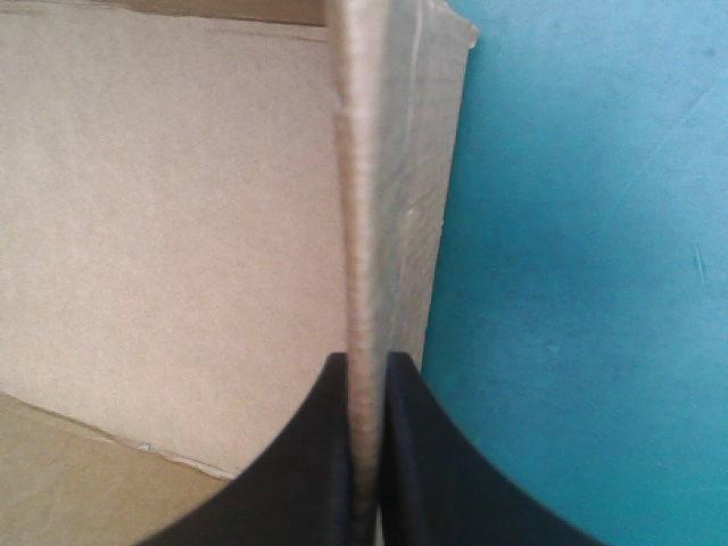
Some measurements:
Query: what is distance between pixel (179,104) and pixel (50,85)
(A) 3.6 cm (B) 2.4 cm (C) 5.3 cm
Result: C
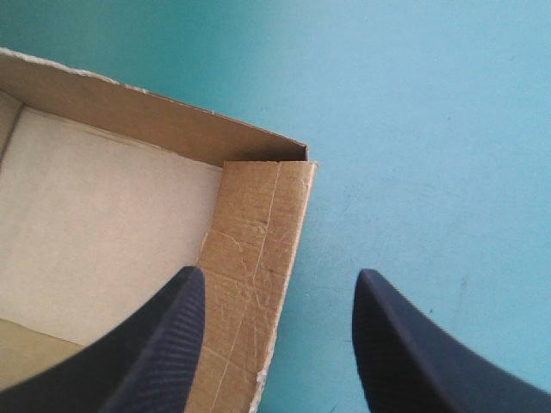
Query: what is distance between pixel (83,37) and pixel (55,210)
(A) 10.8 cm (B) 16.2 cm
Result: B
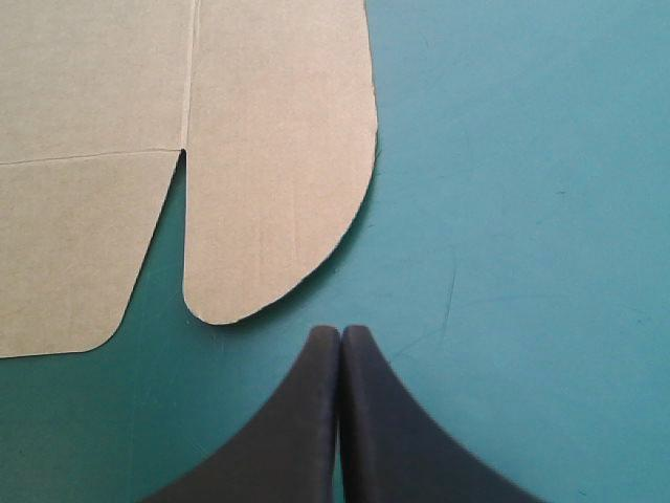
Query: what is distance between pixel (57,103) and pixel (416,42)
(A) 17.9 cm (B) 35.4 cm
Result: A
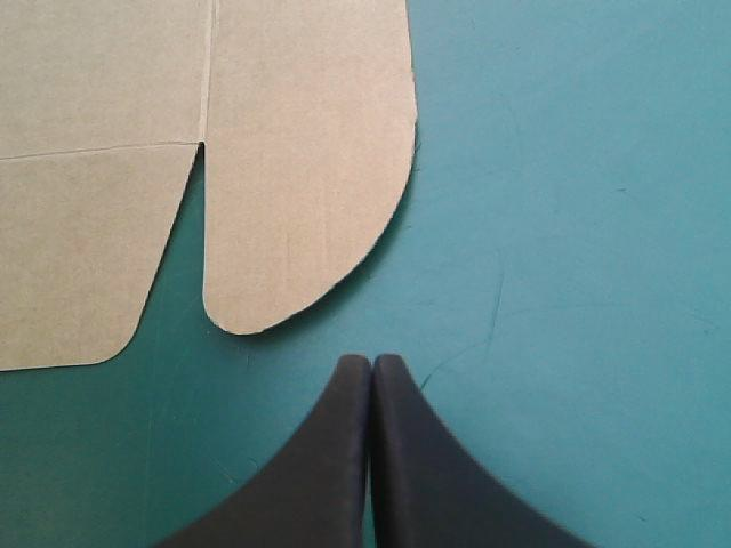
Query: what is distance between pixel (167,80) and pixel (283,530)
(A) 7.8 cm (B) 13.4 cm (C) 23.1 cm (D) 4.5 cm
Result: C
